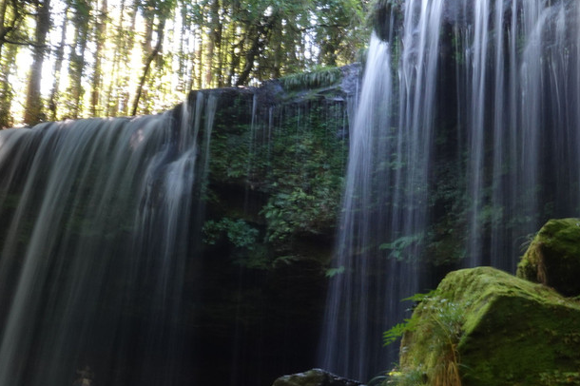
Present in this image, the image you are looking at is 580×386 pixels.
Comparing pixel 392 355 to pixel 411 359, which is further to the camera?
pixel 392 355

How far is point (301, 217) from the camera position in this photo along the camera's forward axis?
1109cm

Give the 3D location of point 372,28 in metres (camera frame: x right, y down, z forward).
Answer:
(1.51, -2.96, 11.28)

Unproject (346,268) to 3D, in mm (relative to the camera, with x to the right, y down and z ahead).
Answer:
(972, 1295, 10410)

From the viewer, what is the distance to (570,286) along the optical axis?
4.01 m

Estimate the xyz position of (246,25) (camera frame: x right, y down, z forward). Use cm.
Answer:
(-122, -490, 1869)

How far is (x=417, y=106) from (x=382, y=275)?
111 inches

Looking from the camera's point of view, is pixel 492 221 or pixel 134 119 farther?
pixel 134 119

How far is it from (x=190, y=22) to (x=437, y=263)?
1322 cm

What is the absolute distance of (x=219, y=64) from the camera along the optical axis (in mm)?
20740

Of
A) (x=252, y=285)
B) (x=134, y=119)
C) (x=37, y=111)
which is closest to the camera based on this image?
(x=252, y=285)

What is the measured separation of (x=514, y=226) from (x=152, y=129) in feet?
25.8

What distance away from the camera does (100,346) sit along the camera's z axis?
12.3 m

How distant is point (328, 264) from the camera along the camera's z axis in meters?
10.8

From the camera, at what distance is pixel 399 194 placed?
10092 mm

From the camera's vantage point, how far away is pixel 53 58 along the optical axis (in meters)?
22.3

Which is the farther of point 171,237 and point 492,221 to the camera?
point 171,237

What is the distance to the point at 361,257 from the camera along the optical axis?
10.3 m

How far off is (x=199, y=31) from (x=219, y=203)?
11.3 metres

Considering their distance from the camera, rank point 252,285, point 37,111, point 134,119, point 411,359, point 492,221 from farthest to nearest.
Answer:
point 37,111 > point 134,119 > point 252,285 > point 492,221 > point 411,359

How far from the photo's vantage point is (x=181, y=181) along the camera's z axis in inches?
470

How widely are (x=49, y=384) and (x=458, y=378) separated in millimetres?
11019

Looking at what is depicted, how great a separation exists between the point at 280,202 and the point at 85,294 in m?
4.24
